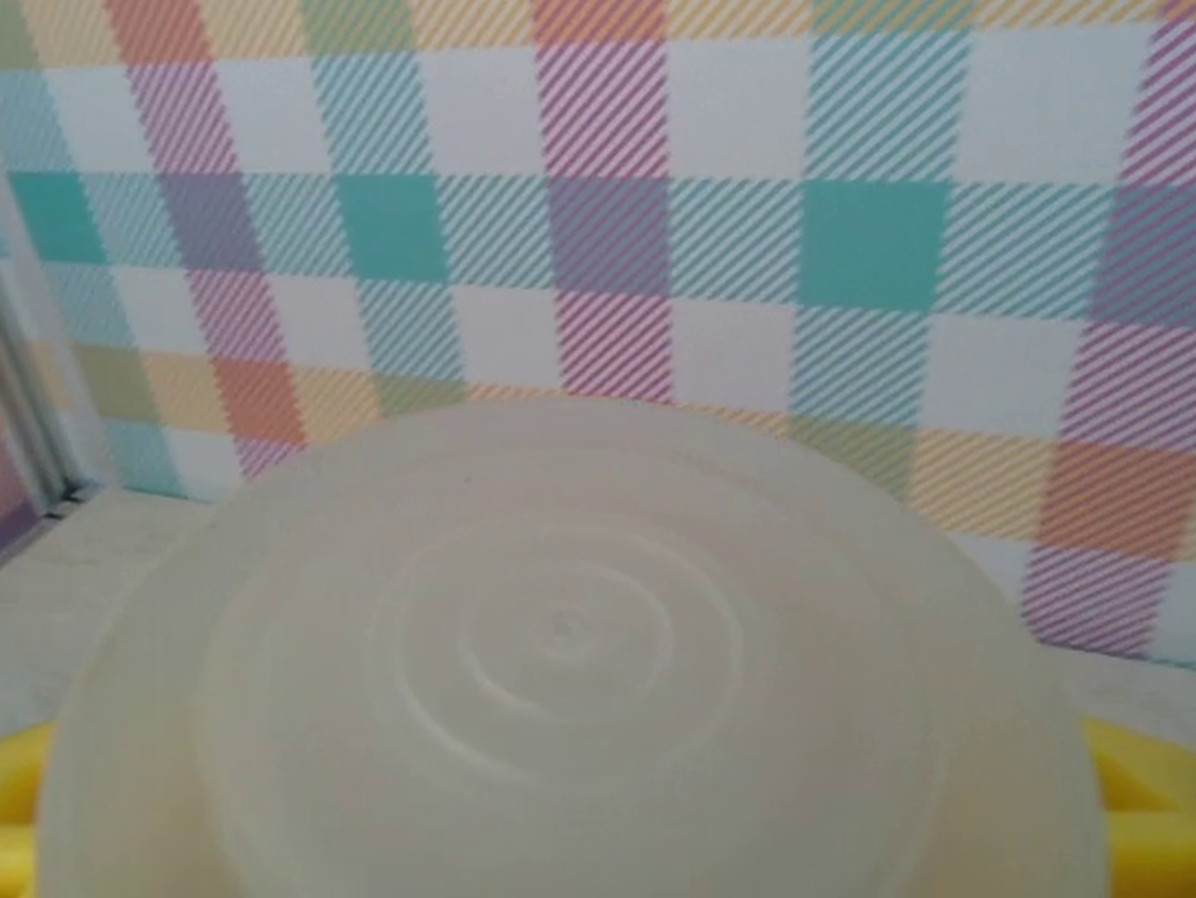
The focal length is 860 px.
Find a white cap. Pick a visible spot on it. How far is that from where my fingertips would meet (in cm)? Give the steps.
Where the fingertips would meet: at (553, 700), depth ≈ 9.3 cm
White cap: at (529, 647), depth ≈ 6.9 cm
Ahead = object depth - fingertip depth = 6.9 - 9.3 = -2.4 cm
Right of the fingertips ≈ -0.2 cm
Down from the fingertips ≈ -1.3 cm
Distance = sqrt(ahead^2 + right^2 + down^2) = sqrt((-2.4)^2 + (-0.2)^2 + (-1.3)^2) = 2.7 cm
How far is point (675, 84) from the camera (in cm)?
54.6
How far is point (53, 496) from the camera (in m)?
0.95
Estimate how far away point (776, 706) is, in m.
0.07
